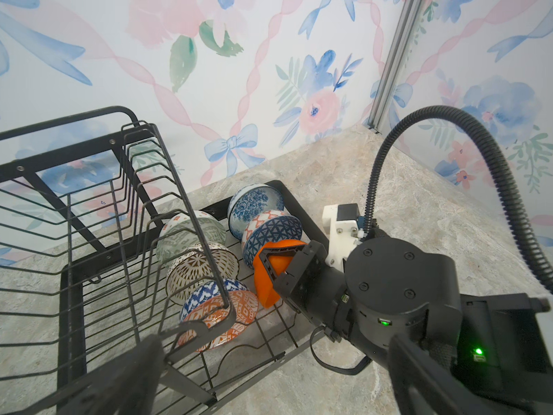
What depth does the camera see the blue geometric bowl near column 272, row 233 at? Reply in plain English.
About 37.1 cm from the camera.
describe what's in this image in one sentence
A black robot arm reaches toward patterned bowls in a wire rack on a stone-look surface, with floral-patterned walls behind.
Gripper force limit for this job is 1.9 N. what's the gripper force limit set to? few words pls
1.9 N
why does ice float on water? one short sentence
Ice is less dense than liquid water.
Looking at this photo, would you say the spot at column 75, row 109 is nearer to the camera than the spot at column 493, row 356?
no
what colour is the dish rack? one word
Black
What is the depth value of the blue-and-white floral bowl near column 254, row 205? Reply in plain English.
Its depth is about 43.6 cm.
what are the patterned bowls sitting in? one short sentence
The patterned bowls are in the wire rack.
Depth to the spot at column 515, row 70, please. Reply in plain English.
I'd estimate 48.6 cm.
